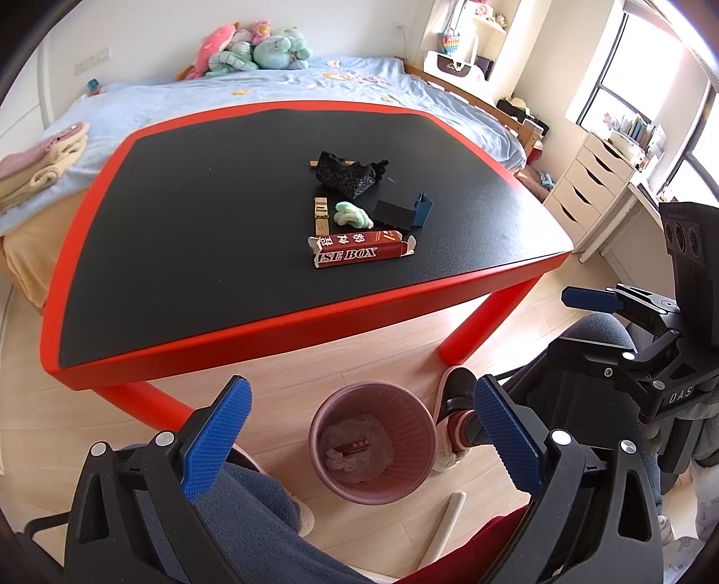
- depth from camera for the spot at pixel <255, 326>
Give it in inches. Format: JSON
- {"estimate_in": 7.2}
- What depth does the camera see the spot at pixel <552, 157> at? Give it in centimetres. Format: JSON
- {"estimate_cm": 157.7}
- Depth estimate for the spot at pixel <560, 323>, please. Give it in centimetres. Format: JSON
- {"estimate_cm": 92.9}
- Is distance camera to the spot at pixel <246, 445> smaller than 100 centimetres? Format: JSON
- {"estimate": true}
